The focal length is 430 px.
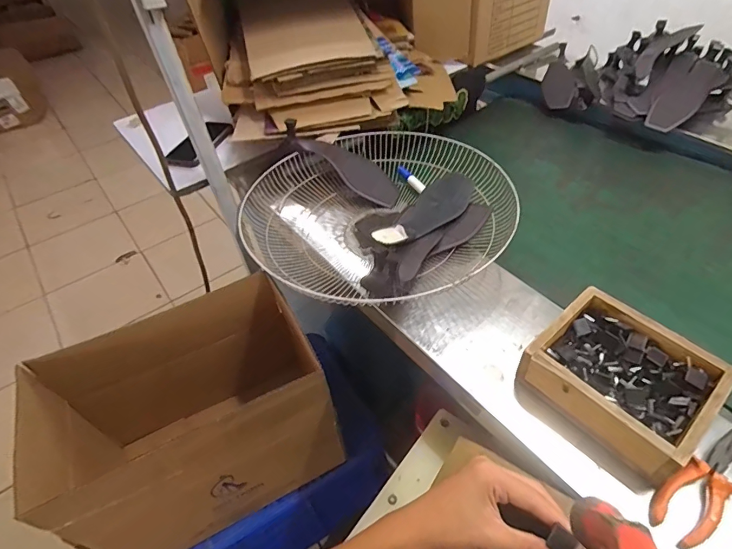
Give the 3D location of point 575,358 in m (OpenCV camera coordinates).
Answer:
(0.250, 0.100, 0.499)

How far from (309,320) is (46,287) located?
3.758ft

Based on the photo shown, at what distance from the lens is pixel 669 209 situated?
756 millimetres

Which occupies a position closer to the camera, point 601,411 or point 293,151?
point 601,411

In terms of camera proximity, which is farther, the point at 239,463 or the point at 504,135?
the point at 504,135

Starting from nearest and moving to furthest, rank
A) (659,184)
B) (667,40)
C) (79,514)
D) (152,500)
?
(79,514)
(152,500)
(659,184)
(667,40)

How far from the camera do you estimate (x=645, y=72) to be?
88.9cm

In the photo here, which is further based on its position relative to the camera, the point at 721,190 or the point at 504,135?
the point at 504,135

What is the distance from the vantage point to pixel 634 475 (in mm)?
436

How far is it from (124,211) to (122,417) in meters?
1.428

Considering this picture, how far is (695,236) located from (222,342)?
37.02 inches

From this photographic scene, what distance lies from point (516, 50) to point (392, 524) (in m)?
1.250

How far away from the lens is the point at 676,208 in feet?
2.478

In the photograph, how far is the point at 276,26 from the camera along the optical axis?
3.173ft

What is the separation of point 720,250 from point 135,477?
3.212ft

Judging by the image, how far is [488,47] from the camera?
1111mm

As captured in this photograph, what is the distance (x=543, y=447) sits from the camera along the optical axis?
1.576 ft

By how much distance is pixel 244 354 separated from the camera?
103.4 cm

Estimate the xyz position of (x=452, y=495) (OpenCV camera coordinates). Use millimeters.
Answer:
(74, 187, 361)

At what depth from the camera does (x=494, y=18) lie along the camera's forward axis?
1063 mm

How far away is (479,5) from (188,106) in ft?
2.419

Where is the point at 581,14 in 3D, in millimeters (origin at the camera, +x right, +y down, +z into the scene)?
(916, -1102, 1778)

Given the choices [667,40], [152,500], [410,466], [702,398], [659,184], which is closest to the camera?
[702,398]
